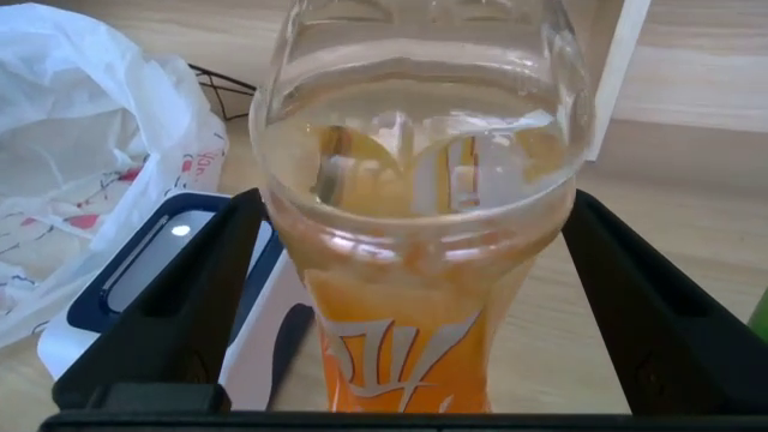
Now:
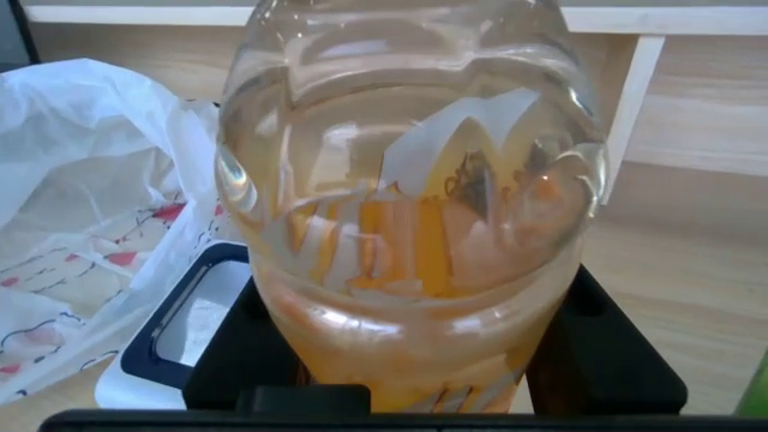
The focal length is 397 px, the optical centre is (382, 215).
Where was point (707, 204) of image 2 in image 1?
[696, 161]
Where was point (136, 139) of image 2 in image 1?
[100, 100]
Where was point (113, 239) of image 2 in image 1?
[74, 202]
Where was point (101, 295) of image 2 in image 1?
[59, 258]
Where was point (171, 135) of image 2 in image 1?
[130, 86]
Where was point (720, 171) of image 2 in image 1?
[710, 127]
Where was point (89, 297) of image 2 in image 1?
[46, 260]
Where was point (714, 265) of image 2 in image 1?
[703, 219]
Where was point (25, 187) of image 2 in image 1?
out of view
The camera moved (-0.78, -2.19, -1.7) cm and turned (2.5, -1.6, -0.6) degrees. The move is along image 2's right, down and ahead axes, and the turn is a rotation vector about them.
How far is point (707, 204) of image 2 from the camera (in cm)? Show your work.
Same point in image 1: (696, 161)
Lens distortion: small
With the camera's turn undone = (696, 161) rotated by (-2.5, 1.6, 0.6) degrees = (713, 181)
Shift in y = 181 - 204 = -23 px
Pixels from centre = 181 - 215 = -34 px
Depth = (focal length * move down - pixels from centre * move ahead) / shift = (397 * (-2.19) - (-34) * (-1.7)) / (-23) = (-869.43 - 57.8) / (-23) = -927.23 / (-23) = 40.3 cm
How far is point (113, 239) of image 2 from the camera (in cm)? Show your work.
Same point in image 1: (74, 202)
Lens distortion: small
With the camera's turn undone = (74, 202) rotated by (-2.5, 1.6, 0.6) degrees = (92, 216)
Shift in y = 216 - 239 = -23 px
Pixels from centre = 216 - 215 = 1 px
Depth = (focal length * move down - pixels from centre * move ahead) / shift = (397 * (-2.19) - 1 * (-1.7)) / (-23) = (-869.43 - (-1.7)) / (-23) = -867.73 / (-23) = 37.7 cm
